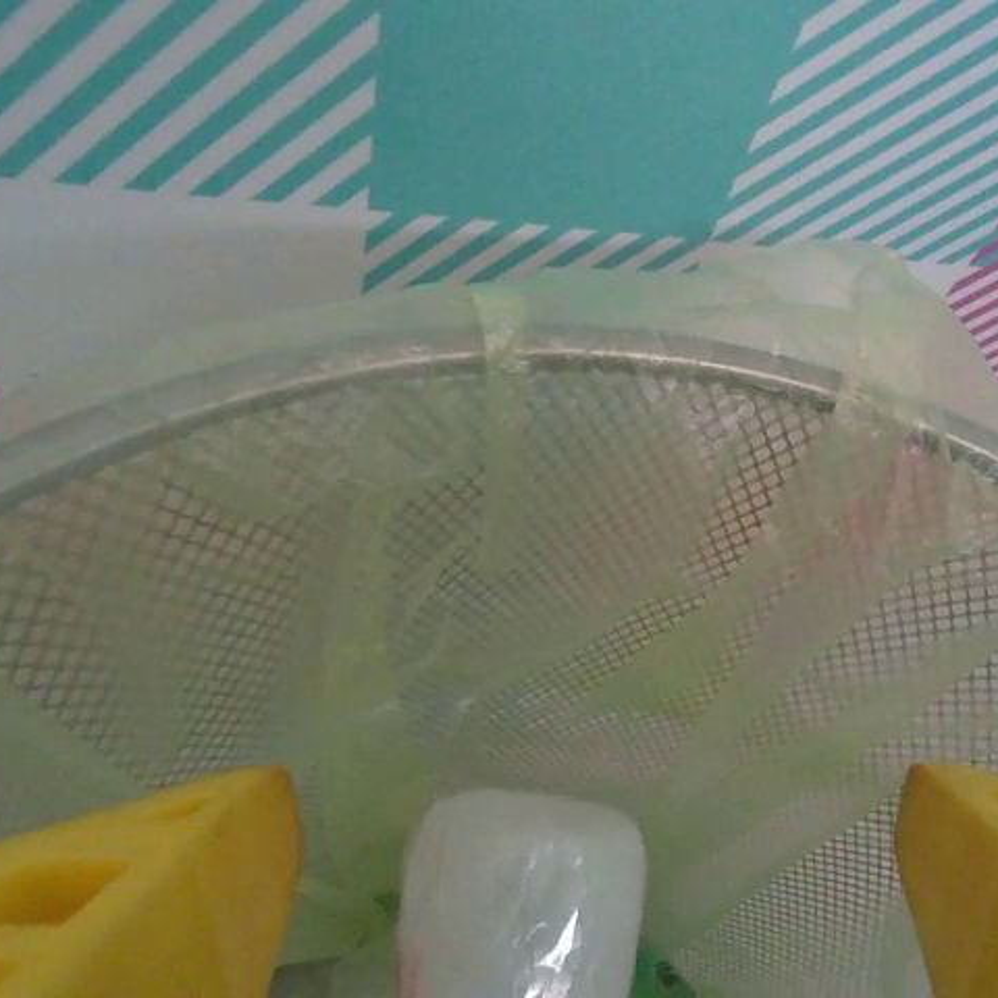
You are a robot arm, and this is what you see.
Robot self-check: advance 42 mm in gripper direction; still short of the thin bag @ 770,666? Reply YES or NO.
YES

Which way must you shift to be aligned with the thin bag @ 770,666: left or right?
Right, as far as I can tell.

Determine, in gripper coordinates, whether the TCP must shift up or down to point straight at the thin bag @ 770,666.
You'd move down.

